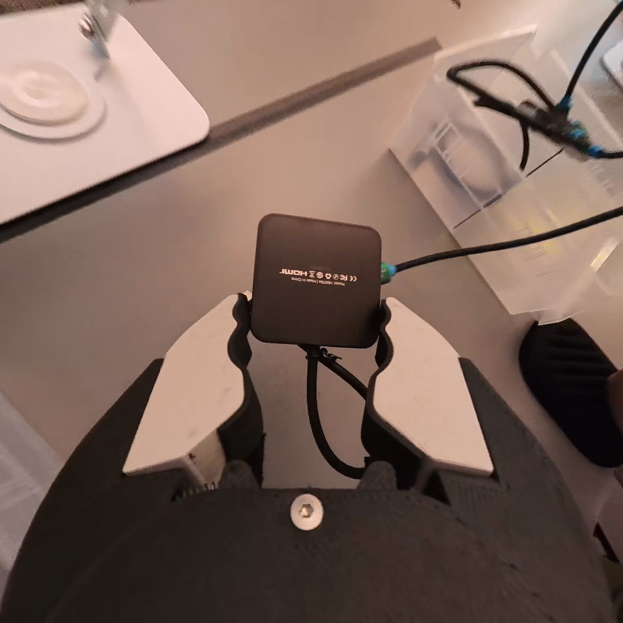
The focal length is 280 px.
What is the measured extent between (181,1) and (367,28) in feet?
0.831

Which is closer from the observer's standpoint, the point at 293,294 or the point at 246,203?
the point at 293,294

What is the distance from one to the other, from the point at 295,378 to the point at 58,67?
33.5cm

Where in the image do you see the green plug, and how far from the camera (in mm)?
(388, 272), 164 mm

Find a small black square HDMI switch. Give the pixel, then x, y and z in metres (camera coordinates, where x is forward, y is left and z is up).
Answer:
(316, 279), at (0.130, -0.002, 0.015)

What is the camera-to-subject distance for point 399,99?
1.299ft

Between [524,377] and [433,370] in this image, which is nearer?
[433,370]

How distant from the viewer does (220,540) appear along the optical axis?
4.6cm

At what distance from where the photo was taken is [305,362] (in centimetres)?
25.5

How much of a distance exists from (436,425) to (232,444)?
51 mm

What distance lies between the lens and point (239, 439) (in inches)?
2.74

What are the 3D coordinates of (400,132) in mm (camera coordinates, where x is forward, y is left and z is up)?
(338, -106, 214)

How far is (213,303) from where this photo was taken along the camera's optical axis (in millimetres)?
245

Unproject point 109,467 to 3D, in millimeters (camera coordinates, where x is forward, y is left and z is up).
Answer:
(61, 44, -34)

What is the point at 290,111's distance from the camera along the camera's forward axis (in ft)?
1.080

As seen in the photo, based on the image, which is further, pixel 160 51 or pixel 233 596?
pixel 160 51

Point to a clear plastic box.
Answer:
(469, 146)

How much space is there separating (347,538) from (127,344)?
22.6 cm

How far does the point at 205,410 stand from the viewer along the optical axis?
0.073 meters

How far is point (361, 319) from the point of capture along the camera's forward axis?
0.133 meters
